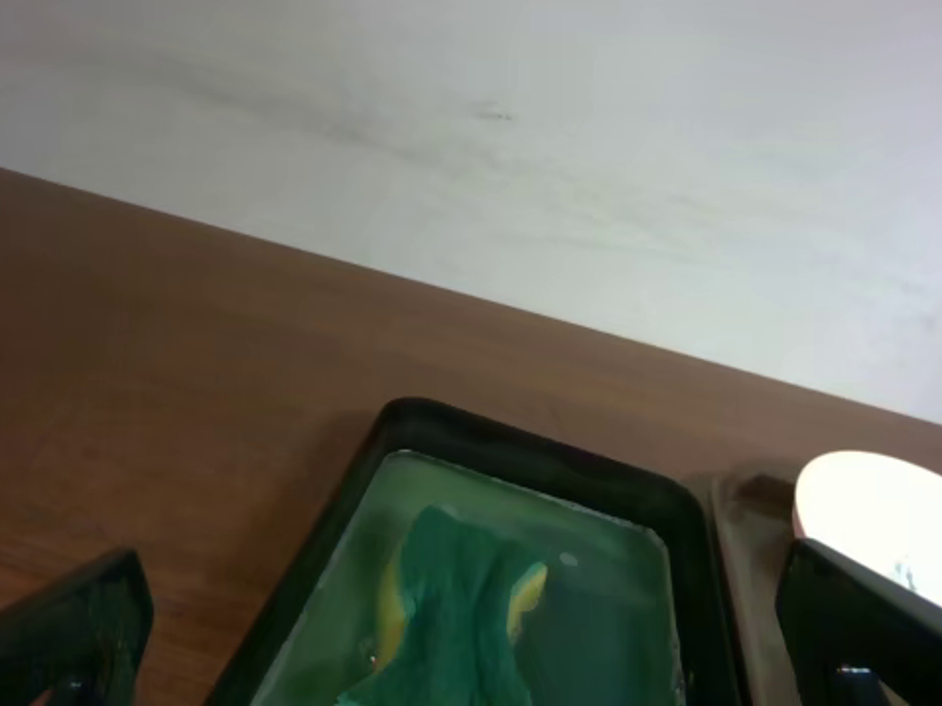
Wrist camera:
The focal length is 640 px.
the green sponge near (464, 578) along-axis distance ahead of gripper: 0.14 metres
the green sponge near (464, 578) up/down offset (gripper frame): down 0.14 metres
